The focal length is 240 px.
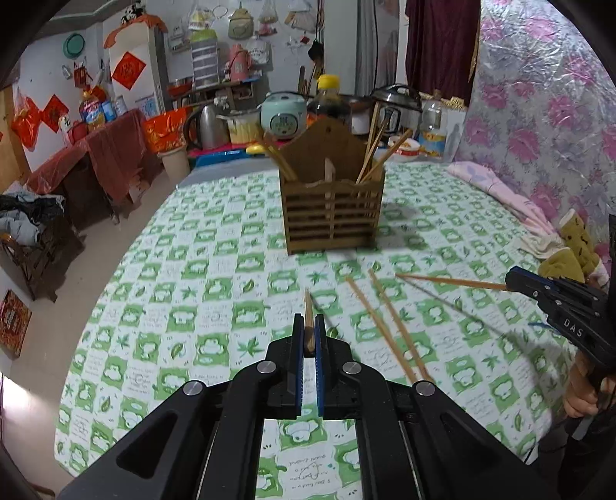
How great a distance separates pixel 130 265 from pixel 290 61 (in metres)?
2.438

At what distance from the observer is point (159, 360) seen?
0.226m

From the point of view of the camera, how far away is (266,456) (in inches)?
6.21

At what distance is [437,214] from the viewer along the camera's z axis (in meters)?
0.462

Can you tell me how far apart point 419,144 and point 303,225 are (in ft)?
2.397

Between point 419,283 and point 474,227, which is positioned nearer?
point 419,283

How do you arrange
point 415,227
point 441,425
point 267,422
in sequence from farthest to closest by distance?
point 415,227
point 267,422
point 441,425

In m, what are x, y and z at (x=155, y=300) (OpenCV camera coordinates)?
(-0.230, 0.057, 0.299)

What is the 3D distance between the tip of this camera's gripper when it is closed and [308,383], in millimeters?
126

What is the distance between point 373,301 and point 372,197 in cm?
14.8

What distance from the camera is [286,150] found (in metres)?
0.323

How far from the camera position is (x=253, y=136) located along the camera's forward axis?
0.950m

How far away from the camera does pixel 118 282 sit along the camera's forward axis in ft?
1.069

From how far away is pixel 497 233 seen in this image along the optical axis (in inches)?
16.39

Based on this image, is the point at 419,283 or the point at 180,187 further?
the point at 180,187

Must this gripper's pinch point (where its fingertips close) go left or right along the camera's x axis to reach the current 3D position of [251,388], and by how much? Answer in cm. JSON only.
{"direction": "left", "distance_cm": 1.8}

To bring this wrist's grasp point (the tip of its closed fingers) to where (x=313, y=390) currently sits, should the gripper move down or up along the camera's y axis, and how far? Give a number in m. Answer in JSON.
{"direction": "down", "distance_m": 0.094}

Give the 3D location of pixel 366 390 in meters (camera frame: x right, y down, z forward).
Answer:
(0.018, 0.040, 0.064)

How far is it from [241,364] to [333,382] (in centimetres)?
19.4

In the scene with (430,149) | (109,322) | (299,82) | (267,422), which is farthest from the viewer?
(299,82)

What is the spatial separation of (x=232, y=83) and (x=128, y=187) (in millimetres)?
1221

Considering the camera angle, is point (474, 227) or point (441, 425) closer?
point (441, 425)

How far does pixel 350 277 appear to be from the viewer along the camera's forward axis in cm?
33.3

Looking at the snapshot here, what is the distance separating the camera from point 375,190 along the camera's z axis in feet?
1.039

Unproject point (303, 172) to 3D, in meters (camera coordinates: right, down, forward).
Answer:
(-0.009, -0.138, 0.346)

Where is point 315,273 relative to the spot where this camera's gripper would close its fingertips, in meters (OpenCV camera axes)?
(0.009, -0.018, 0.210)

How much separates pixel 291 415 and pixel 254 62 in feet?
8.175
